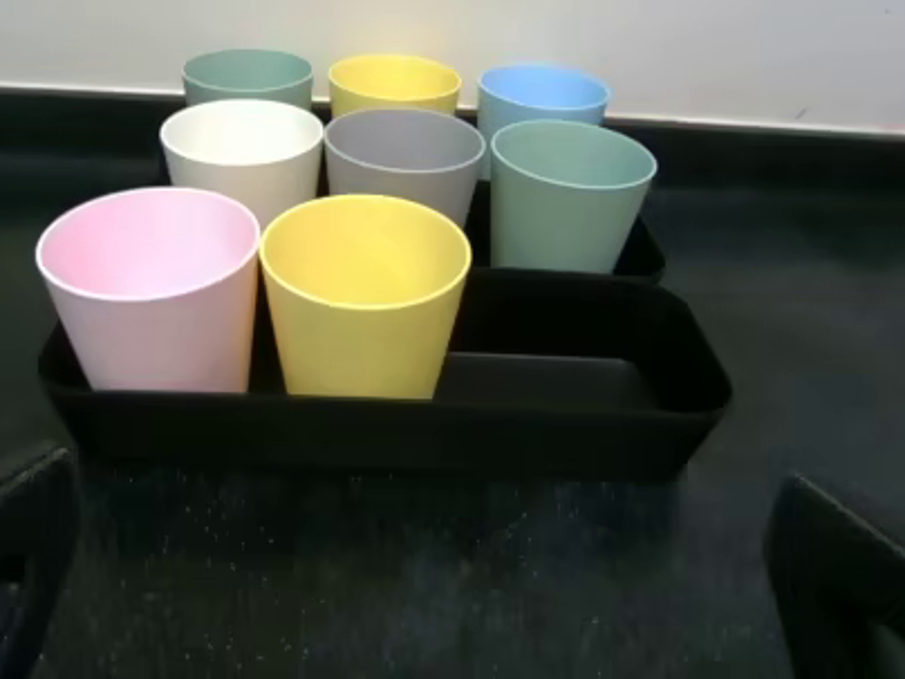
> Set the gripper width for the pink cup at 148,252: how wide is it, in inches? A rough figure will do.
3 inches
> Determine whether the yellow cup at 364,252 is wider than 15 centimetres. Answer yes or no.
no
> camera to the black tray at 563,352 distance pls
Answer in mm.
338 millimetres
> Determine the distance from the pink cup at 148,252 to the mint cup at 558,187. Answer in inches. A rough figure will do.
7 inches
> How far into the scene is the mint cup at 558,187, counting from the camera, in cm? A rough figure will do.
31 centimetres
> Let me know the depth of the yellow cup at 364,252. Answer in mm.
293 millimetres
